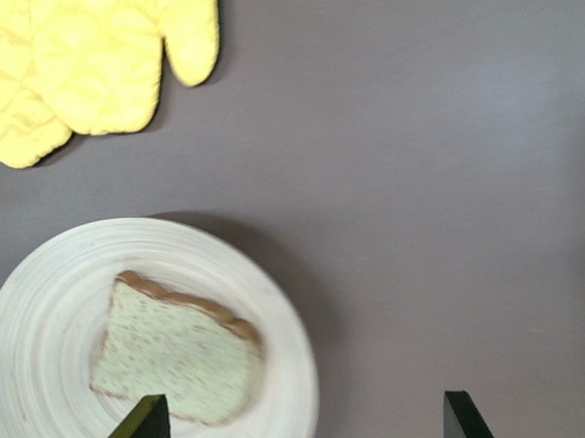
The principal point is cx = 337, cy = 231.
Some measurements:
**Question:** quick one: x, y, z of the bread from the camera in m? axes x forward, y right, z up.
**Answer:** (0.400, -0.137, -0.098)

